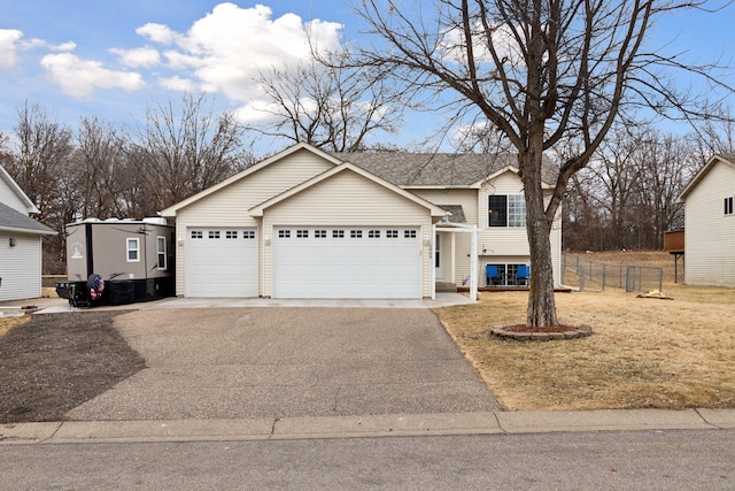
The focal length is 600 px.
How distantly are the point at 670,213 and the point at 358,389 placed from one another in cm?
5439

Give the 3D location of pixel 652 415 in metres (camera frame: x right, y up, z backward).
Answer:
(3.09, -1.84, -6.45)

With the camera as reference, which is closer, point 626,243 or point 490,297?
point 490,297

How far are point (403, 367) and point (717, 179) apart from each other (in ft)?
86.8

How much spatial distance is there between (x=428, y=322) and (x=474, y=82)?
5489 millimetres

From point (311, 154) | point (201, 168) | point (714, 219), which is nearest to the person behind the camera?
point (311, 154)

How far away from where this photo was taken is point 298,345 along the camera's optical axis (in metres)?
10.9

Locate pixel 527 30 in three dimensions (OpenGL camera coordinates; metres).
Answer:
(3.02, 4.05, -11.23)

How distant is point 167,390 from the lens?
7.82 m

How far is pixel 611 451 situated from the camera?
536 cm

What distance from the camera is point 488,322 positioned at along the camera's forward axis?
1299 centimetres

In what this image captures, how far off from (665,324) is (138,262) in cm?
1467

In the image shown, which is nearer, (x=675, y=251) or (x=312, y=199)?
(x=312, y=199)

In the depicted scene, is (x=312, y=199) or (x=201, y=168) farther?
(x=201, y=168)

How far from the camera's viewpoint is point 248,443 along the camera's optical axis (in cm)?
587

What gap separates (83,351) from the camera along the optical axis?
34.1ft

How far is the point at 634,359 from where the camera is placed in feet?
29.1

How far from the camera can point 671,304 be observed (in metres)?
17.2

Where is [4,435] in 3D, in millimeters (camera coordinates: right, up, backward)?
(-3767, -1964, -6168)

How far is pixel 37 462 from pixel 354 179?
14638mm

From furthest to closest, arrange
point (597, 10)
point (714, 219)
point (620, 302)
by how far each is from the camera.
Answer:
point (714, 219)
point (620, 302)
point (597, 10)

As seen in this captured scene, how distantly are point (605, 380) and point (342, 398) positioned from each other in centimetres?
345

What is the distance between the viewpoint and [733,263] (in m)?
28.1
